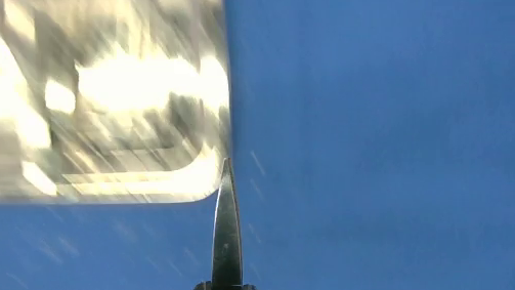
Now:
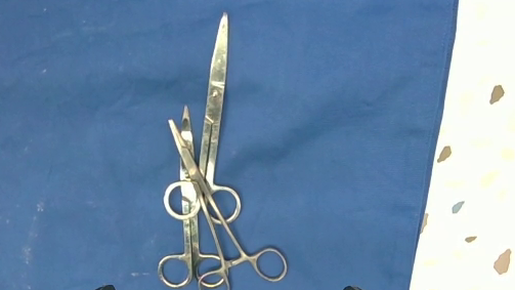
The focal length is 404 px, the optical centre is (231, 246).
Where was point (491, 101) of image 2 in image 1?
out of view
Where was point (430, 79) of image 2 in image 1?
out of view
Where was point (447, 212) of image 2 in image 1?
out of view
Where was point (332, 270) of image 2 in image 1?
out of view
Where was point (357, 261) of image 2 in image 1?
out of view
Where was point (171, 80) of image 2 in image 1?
out of view
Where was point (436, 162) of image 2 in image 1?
out of view
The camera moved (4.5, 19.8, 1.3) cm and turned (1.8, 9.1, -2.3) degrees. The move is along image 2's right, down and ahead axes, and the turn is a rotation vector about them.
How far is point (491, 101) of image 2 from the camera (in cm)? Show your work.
Same point in image 1: out of view, so can't triangulate
Estimated depth ≈ 26.9 cm
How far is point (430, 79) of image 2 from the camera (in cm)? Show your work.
Same point in image 1: out of view, so can't triangulate
Estimated depth ≈ 26.0 cm
